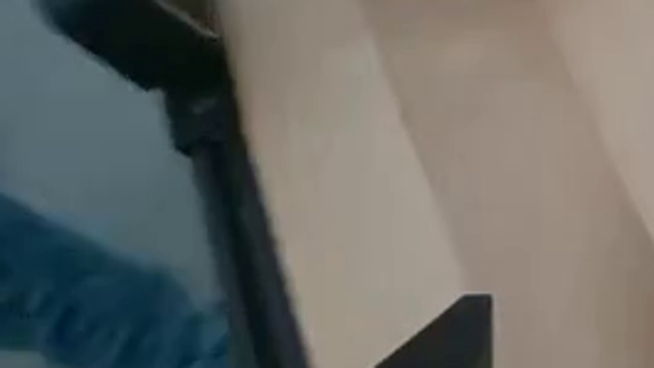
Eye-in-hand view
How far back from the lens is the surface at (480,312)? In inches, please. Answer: About 3.8 inches.
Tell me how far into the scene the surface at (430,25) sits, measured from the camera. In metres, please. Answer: Estimated at 0.233 metres.
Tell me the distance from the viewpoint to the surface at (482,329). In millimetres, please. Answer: 91 millimetres from the camera.
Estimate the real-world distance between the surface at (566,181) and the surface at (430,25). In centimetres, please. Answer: Estimated: 6.5 centimetres.
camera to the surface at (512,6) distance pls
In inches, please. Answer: About 8.8 inches.
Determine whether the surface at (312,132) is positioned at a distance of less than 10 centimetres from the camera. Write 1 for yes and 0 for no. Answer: 0
